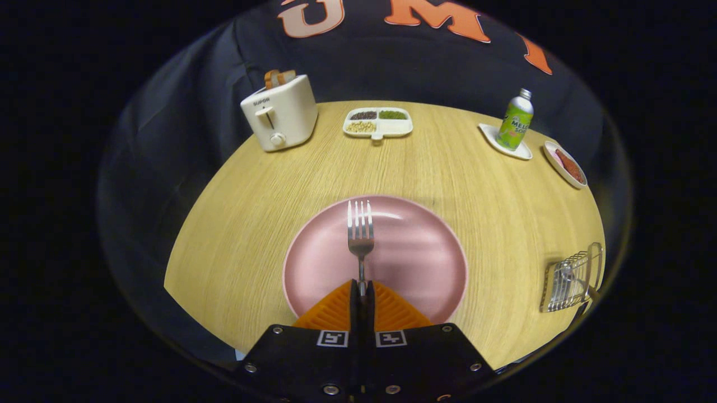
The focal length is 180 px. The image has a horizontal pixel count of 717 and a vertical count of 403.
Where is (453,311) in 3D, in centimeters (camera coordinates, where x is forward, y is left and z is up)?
(14.9, -9.7, -12.6)

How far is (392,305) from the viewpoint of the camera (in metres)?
0.101

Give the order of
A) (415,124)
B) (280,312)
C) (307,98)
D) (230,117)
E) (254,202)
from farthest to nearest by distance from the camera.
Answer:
(230,117) → (415,124) → (307,98) → (254,202) → (280,312)

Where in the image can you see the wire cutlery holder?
[571, 277]

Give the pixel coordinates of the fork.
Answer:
(361, 233)

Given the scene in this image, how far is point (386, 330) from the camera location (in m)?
0.075

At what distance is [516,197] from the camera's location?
0.253 meters

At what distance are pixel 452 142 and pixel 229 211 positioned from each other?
1.660 ft

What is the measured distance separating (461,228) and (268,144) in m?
0.431

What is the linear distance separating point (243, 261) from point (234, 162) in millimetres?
330

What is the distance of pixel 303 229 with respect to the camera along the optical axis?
214mm

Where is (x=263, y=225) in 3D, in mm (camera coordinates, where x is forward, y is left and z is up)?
(266, 161, -31)

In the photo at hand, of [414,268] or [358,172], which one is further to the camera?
[358,172]

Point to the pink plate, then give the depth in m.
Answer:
(425,257), 0.210 m

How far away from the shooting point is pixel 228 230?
267 mm

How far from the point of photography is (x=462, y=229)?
0.235 meters

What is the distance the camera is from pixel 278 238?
0.250 meters

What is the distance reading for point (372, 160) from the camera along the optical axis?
337mm

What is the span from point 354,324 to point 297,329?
0.031 meters

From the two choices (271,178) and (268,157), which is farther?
(268,157)
